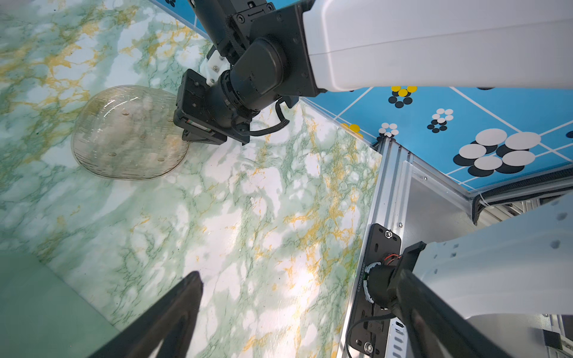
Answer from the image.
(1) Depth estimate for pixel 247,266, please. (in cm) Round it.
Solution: 31 centimeters
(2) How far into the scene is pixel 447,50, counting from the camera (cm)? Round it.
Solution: 9 centimeters
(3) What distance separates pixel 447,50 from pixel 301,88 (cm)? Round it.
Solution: 9 centimeters
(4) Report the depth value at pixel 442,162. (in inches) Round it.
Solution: 20 inches
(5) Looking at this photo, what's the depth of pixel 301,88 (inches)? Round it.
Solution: 6 inches
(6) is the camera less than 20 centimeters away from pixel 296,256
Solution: No
